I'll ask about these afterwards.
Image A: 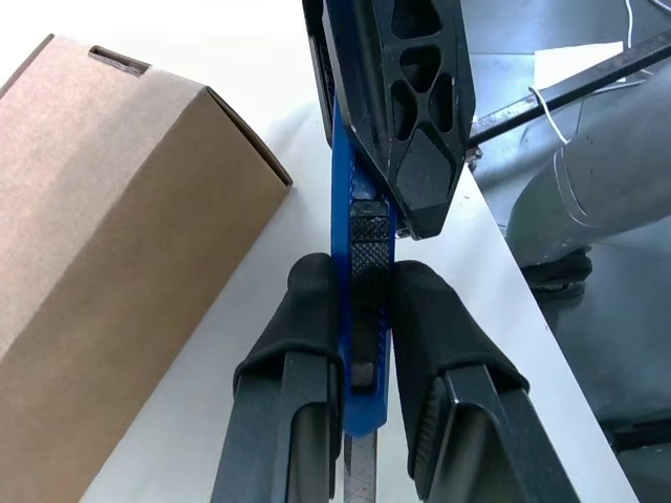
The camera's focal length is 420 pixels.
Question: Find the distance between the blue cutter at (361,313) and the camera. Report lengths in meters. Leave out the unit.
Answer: 0.090

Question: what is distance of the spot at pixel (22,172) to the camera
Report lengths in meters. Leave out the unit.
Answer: 0.139

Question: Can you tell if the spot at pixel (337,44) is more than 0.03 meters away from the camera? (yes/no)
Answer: yes

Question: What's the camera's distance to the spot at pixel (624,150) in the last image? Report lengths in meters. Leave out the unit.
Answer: 0.304

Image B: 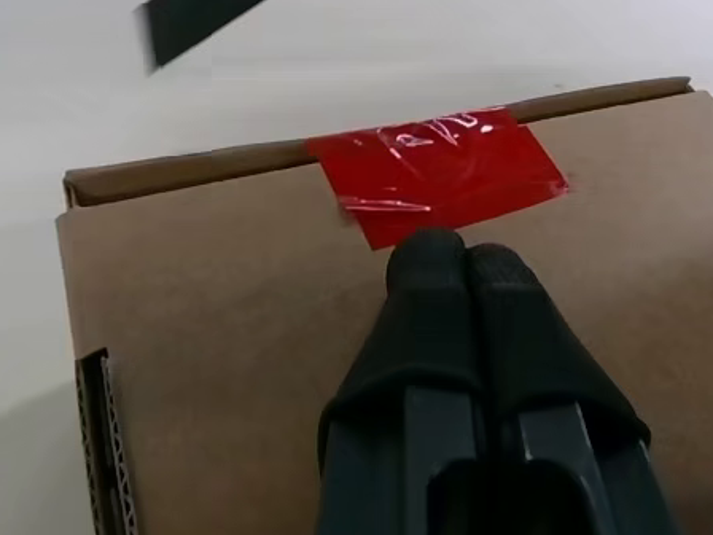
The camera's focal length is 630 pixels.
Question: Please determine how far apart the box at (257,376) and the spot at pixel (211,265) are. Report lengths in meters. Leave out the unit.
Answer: 0.022

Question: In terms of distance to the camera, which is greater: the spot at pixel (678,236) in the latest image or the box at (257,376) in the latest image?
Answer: spot at pixel (678,236) in the latest image

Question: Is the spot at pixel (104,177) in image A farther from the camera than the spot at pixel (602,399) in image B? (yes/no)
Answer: yes

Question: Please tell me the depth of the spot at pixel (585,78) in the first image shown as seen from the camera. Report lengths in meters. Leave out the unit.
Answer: 0.835

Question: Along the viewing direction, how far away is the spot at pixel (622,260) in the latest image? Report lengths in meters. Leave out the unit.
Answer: 0.119

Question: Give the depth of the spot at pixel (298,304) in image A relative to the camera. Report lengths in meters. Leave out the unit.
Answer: 0.074

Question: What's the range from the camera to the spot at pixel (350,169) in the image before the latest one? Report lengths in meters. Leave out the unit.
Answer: 0.087

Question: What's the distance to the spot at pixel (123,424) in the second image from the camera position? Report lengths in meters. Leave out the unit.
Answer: 0.090

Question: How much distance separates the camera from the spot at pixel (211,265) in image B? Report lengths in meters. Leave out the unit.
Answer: 0.106

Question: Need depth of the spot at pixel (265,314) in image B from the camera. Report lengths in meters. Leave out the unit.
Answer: 0.101

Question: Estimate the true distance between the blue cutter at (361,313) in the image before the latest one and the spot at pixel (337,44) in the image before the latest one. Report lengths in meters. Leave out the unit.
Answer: 0.055

